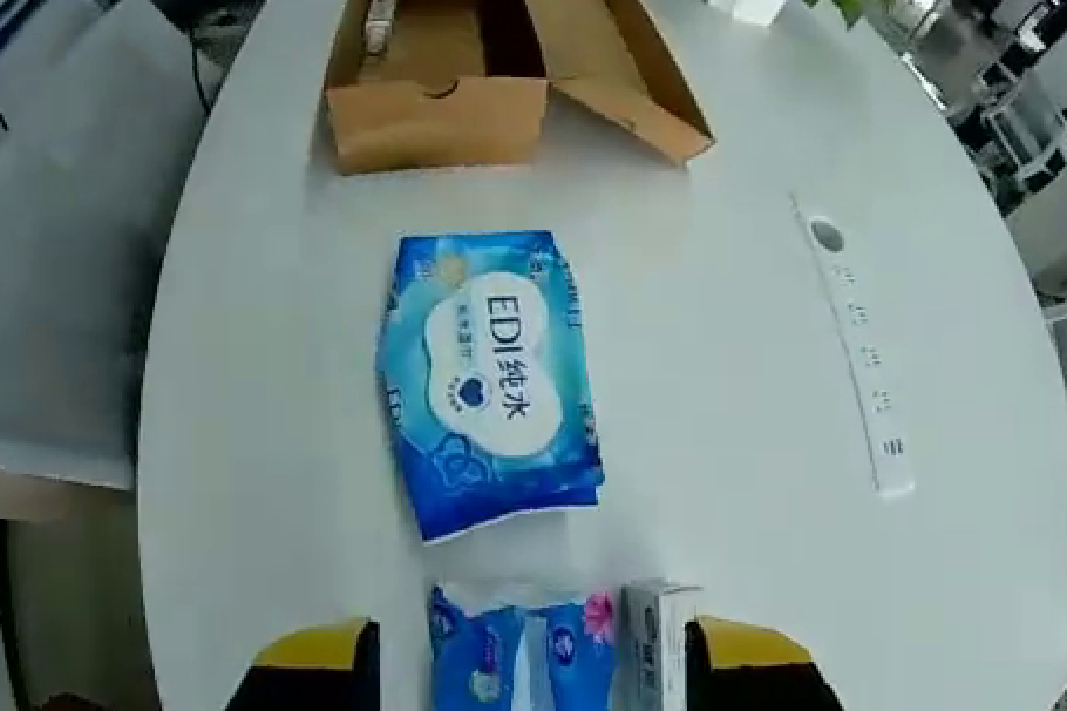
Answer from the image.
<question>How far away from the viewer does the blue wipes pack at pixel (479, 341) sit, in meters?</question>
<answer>I'd estimate 0.282 m.</answer>
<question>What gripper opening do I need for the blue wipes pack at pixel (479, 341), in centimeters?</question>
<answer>I'd estimate 11.5 cm.</answer>
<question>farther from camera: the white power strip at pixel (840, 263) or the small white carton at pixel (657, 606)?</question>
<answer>The white power strip, by depth.</answer>
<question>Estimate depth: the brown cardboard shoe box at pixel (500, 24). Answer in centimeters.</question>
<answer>It's 38.6 cm away.</answer>
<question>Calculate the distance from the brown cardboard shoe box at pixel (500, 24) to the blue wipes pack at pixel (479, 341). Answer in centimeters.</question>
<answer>approx 36.3 cm</answer>
